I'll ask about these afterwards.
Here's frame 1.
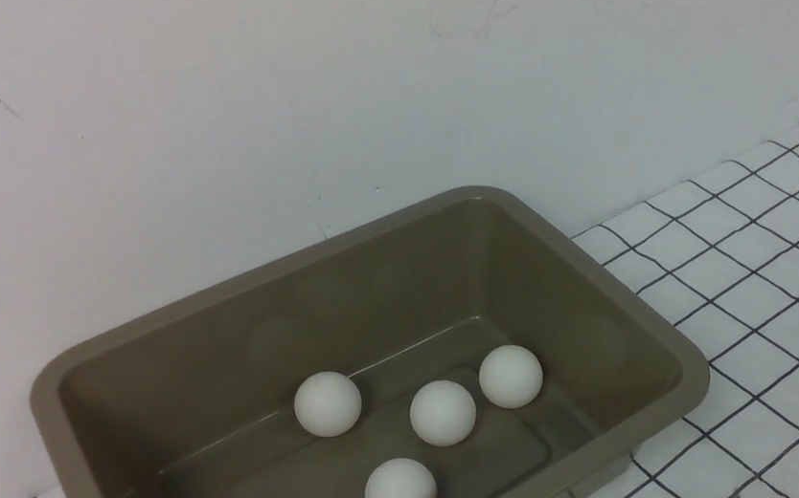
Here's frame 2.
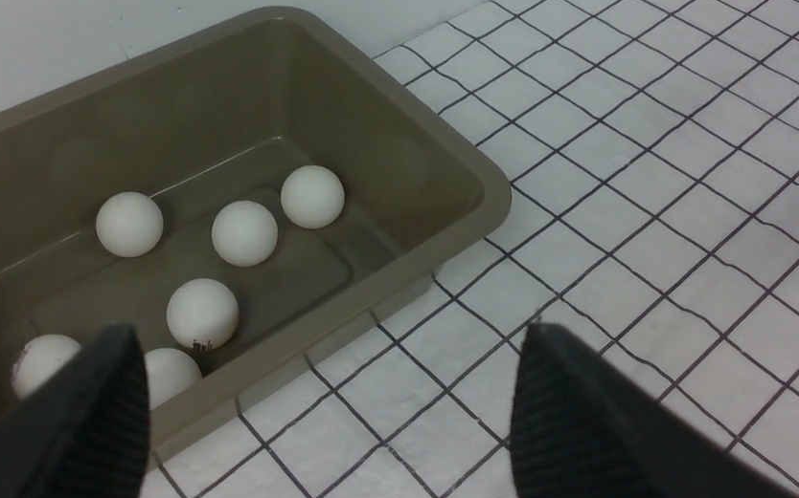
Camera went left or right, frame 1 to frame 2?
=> right
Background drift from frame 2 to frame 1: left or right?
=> right
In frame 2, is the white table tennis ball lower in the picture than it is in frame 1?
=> no
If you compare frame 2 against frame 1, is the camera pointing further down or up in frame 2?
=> down
